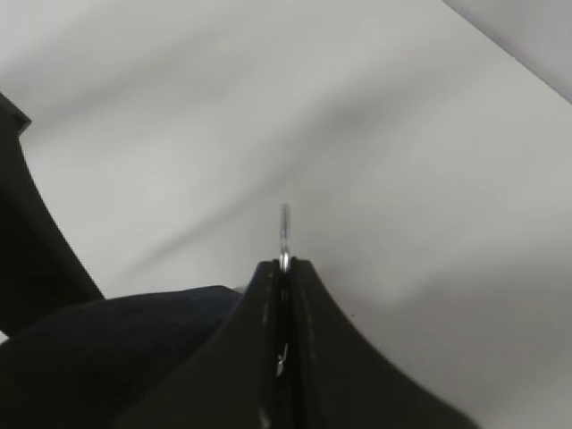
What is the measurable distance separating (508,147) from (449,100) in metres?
0.05

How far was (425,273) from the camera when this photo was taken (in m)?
0.25

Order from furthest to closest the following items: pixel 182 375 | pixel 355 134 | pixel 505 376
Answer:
pixel 355 134, pixel 505 376, pixel 182 375

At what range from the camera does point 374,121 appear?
317mm

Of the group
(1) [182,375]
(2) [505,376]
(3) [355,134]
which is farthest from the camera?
(3) [355,134]

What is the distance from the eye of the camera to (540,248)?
25.0 cm

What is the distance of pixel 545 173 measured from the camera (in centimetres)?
27.4

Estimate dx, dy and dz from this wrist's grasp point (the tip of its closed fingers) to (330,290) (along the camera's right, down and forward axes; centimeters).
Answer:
(2.6, 2.9, 14.0)

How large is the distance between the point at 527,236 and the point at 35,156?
0.37 meters

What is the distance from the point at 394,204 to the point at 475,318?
3.28 inches

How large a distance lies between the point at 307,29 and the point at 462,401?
29.6cm

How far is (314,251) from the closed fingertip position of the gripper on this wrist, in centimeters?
16.0

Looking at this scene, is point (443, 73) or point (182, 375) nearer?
point (182, 375)

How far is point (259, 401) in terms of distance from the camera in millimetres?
61

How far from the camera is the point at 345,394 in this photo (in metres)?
0.06

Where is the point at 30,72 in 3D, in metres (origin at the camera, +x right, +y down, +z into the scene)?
(-0.245, -0.120, 0.422)

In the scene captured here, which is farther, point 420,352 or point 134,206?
point 134,206

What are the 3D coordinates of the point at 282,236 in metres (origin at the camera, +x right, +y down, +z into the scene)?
(-0.003, 0.025, 0.288)

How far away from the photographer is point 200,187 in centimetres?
32.4

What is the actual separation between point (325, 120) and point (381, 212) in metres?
0.09

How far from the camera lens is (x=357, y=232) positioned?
0.28 m

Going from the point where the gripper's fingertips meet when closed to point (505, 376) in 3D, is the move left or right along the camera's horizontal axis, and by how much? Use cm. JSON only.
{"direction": "right", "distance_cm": 11.0}

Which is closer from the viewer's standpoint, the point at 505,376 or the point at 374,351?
the point at 374,351

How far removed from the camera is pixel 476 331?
0.768 ft

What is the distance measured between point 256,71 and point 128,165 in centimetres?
12.9

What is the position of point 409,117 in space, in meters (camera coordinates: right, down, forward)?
(0.087, -0.057, 0.313)

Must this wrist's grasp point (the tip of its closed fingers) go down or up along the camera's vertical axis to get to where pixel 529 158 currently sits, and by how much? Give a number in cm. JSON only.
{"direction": "up", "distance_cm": 5.1}
